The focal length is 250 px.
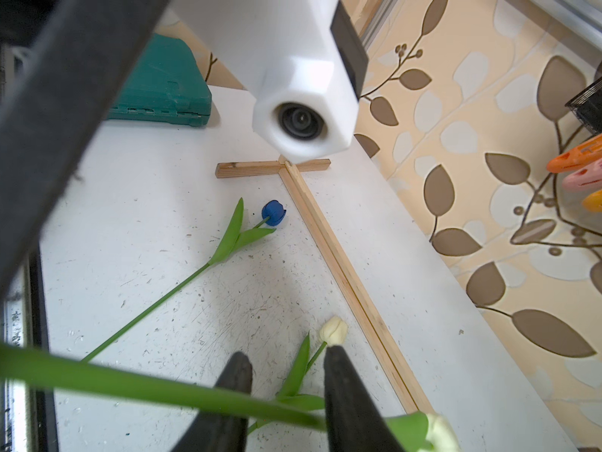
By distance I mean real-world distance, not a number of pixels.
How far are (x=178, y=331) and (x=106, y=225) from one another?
0.16 metres

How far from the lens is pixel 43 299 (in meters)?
0.24

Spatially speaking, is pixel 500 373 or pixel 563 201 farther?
pixel 500 373

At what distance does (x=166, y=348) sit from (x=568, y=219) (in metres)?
0.66

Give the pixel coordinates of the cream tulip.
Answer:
[439, 430]

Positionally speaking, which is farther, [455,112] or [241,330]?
[455,112]

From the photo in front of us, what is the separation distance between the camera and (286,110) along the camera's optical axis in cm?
9.4

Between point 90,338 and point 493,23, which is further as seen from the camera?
point 493,23

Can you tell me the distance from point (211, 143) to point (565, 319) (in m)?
0.72

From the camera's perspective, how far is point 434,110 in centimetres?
60.9

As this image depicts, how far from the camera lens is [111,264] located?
0.952ft

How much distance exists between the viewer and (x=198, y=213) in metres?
0.38

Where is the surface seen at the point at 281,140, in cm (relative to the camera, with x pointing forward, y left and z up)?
(10.2, 0.8, 3.3)

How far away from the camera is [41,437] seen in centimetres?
20.2

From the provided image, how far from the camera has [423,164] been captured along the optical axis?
64.0 centimetres

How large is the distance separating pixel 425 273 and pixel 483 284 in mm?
125

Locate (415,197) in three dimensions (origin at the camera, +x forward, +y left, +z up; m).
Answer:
(0.663, -0.288, 0.067)

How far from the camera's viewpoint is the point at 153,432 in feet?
0.78
